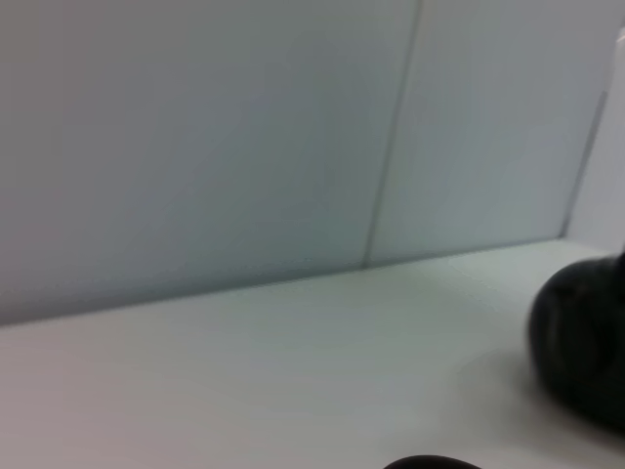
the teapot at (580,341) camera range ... 33.8 centimetres.
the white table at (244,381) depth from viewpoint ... 34.7 centimetres.
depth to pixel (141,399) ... 31.6 centimetres.
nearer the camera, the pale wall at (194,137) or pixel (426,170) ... The pale wall at (194,137).
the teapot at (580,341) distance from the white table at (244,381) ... 19.2 centimetres.
